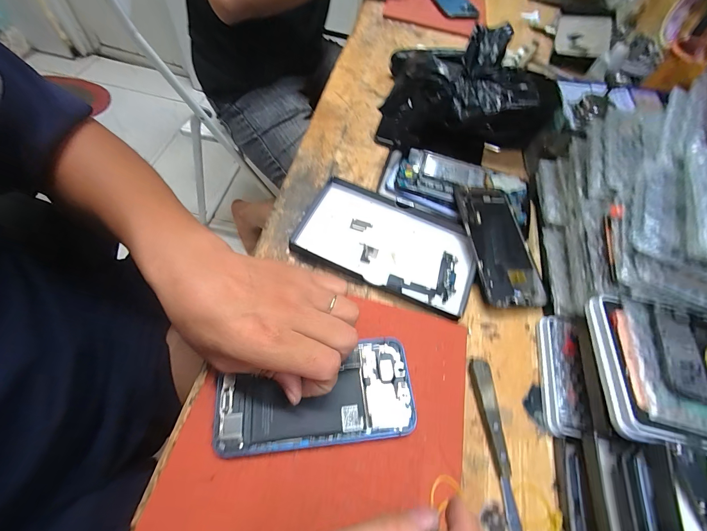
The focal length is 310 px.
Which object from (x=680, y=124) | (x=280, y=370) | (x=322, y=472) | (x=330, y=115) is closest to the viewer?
(x=280, y=370)

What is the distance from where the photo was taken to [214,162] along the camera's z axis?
120.4 cm

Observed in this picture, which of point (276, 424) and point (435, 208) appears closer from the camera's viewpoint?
point (276, 424)

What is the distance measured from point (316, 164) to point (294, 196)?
57 millimetres

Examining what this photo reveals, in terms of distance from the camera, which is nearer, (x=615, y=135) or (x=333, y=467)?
(x=333, y=467)

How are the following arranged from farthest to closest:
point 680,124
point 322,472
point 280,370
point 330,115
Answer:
point 330,115 → point 680,124 → point 322,472 → point 280,370

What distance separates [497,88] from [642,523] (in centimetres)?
40.2

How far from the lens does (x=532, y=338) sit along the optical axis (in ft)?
0.98

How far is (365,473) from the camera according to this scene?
225mm

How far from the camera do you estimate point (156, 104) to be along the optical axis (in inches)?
56.52

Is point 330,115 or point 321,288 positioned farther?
point 330,115

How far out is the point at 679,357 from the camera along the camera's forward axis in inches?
8.27

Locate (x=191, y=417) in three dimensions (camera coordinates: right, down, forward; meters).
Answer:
(-0.118, 0.111, 0.229)

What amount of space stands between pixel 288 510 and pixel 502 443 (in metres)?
0.16

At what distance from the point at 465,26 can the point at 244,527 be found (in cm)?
77.2

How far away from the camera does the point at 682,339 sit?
21.6cm

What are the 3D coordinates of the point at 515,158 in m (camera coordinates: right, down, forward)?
(0.220, -0.145, 0.425)

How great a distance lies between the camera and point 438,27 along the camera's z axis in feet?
1.92

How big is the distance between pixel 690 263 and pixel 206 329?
32.2cm

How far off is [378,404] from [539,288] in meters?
0.20

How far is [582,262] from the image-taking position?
0.29 m

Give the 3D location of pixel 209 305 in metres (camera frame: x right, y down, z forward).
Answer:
(-0.093, 0.026, 0.202)

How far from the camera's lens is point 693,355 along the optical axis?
21.0 centimetres
